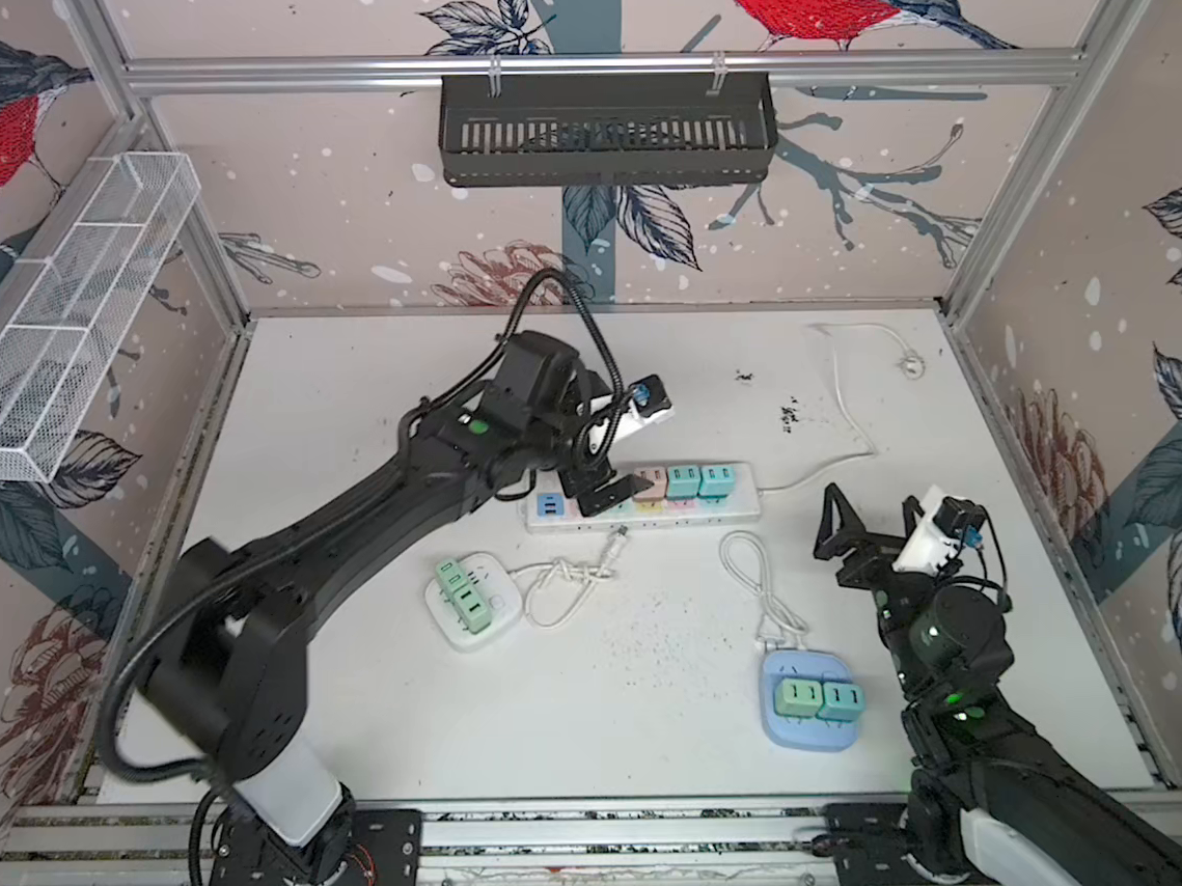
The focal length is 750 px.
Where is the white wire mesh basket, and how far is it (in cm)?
(50, 337), 77.8 cm
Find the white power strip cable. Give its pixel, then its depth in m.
(830, 426), 1.083 m
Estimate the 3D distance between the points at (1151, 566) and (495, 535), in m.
0.760
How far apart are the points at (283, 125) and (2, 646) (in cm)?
69.6
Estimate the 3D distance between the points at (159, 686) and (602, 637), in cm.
52.8
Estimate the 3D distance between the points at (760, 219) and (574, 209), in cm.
28.8
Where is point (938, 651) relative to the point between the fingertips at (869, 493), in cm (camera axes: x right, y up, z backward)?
-1.8, -10.3, 18.4
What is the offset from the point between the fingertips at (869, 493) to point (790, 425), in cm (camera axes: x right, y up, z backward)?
-0.4, 5.5, -26.4
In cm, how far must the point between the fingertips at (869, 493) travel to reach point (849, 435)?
27.4
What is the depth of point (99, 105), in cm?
94.1
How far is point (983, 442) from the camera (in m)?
1.073
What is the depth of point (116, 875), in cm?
74.8
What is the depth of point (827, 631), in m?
0.883
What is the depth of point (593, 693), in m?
0.865
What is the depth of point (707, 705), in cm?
84.2
